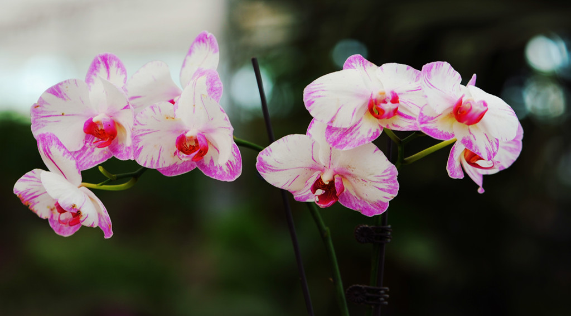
Which is nearer to the camera, would you say: the white petal at [151, 86] or the small orchid bloom at [330, 172]?
The closer one is the small orchid bloom.
So is the curved flower stem at [115, 177] further from the camera than 40 inches, would you say? Return a boolean.
False
Is the pink veined petal at [365, 178] nearer than 40 inches to the camera or not? Return a boolean.
True
What's the depth to the black plant clip at [367, 295]?
Depth: 16.5 inches.
How far off is the flower cluster at [396, 110] from whoever took this picture?
I'd estimate 14.5 inches.
Tell me the distance from the viewpoint to the point at [56, 170].
Maybe 15.4 inches.
How far from the camera would you say the point at [408, 92] is?
Its depth is about 14.9 inches.
